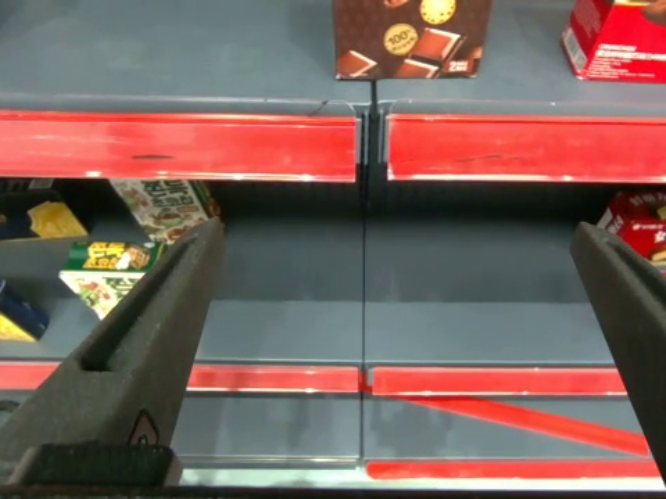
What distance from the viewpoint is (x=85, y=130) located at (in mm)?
284

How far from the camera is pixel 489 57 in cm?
30.5

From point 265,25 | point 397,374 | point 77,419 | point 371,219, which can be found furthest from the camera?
point 371,219

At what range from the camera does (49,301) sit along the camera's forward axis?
68.0cm

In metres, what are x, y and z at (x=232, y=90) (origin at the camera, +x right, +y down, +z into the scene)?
(-0.062, -0.099, 0.287)

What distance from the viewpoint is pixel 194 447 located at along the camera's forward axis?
927mm

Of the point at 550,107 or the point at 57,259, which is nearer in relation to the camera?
the point at 550,107

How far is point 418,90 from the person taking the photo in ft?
0.933

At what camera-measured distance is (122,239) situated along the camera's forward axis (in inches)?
28.39

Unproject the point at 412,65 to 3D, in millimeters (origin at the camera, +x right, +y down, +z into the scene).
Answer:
(50, -117, 283)

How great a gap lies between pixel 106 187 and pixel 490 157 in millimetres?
643

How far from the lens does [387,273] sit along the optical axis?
0.698 m

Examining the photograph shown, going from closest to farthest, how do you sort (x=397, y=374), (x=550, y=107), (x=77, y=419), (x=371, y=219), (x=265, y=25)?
(x=77, y=419), (x=550, y=107), (x=265, y=25), (x=397, y=374), (x=371, y=219)

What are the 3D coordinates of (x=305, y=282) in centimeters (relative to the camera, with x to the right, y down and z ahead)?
(-4.0, 4.9, 69.3)

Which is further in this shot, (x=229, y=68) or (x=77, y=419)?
(x=229, y=68)

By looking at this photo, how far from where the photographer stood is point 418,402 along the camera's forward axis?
92.5 cm

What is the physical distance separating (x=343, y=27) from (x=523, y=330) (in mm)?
524

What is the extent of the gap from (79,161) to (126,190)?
34.9 cm

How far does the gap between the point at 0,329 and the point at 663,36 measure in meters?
0.771

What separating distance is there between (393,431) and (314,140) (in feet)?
2.577

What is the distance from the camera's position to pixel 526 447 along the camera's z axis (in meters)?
0.887

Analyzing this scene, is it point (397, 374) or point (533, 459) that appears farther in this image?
point (533, 459)

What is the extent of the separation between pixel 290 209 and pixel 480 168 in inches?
20.07
